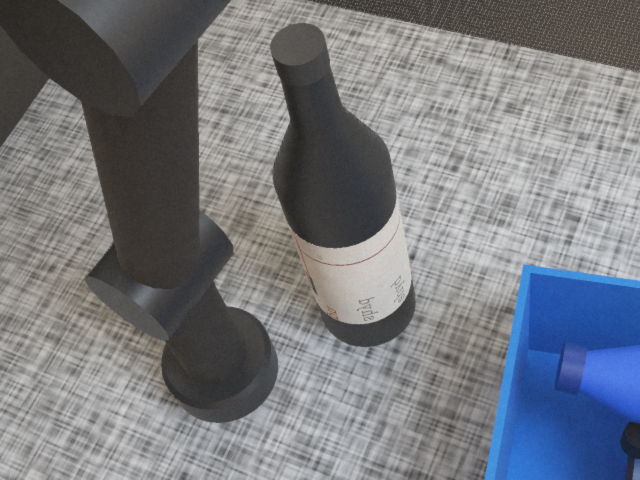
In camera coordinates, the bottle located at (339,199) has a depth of 59.8 centimetres.
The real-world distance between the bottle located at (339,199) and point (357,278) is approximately 9.0 centimetres.
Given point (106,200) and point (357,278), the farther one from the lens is point (357,278).
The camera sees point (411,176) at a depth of 83.7 centimetres.
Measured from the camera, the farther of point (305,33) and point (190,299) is point (190,299).
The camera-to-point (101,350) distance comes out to 80.0 centimetres.
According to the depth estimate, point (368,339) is 75.1 centimetres from the camera.
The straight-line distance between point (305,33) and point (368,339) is 29.2 centimetres.
